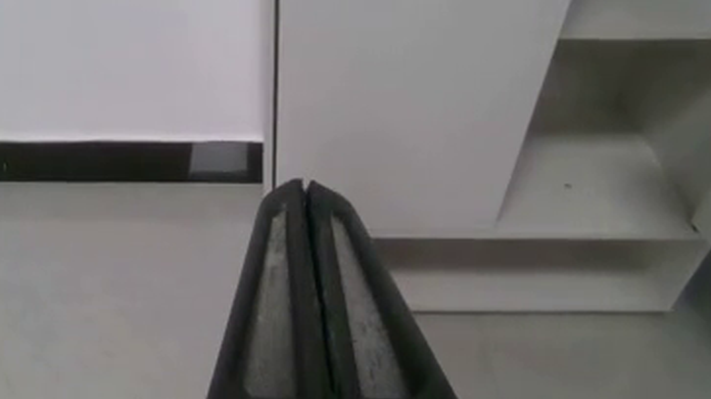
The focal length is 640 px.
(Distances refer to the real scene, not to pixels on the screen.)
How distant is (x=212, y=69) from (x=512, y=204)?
0.43m

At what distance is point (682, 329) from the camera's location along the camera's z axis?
34.81 inches

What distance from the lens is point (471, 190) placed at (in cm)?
70.7

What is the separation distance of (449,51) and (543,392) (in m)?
0.43

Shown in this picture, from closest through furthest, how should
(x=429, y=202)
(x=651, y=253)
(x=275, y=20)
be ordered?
1. (x=275, y=20)
2. (x=429, y=202)
3. (x=651, y=253)

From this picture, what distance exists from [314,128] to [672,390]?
1.776 ft

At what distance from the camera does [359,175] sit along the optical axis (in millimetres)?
677

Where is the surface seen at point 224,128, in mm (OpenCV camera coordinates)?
(-196, -106, 923)

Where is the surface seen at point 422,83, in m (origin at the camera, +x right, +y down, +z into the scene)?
(0.058, -0.108, 0.613)

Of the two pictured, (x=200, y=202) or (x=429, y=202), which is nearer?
(x=429, y=202)

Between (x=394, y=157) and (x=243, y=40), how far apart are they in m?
0.30

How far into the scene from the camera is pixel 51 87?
2.736 feet

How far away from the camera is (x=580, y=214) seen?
777 mm

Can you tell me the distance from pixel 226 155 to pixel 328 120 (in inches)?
14.26

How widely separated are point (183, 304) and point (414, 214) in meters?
0.32

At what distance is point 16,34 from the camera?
0.78 m

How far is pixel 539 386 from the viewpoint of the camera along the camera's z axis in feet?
2.59

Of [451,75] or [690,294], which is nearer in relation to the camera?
[451,75]

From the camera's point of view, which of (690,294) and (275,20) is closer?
(275,20)

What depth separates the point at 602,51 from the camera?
898 millimetres

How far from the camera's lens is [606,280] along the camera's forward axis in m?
0.90

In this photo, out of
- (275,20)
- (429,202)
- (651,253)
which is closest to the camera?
(275,20)

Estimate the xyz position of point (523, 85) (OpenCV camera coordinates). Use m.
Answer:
(0.151, -0.106, 0.626)
